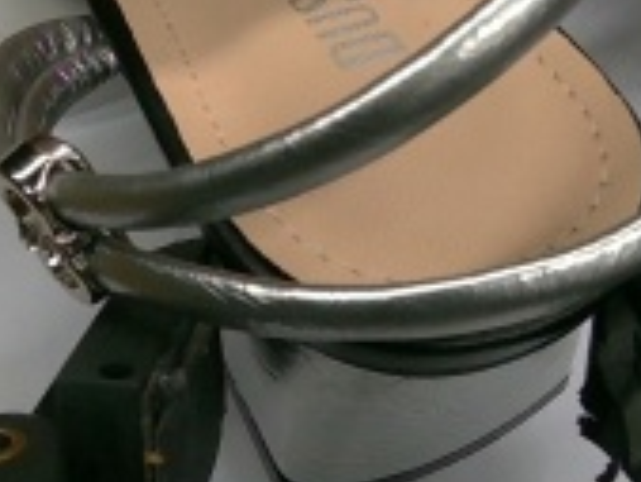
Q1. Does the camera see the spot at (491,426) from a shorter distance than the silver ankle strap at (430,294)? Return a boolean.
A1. false

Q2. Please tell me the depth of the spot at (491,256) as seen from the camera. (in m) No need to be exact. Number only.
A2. 0.09

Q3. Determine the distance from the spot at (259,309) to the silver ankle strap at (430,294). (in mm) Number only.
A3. 16

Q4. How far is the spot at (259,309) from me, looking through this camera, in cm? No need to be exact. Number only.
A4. 8

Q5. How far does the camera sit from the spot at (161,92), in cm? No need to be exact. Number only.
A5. 10

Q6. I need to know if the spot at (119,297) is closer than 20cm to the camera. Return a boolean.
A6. true

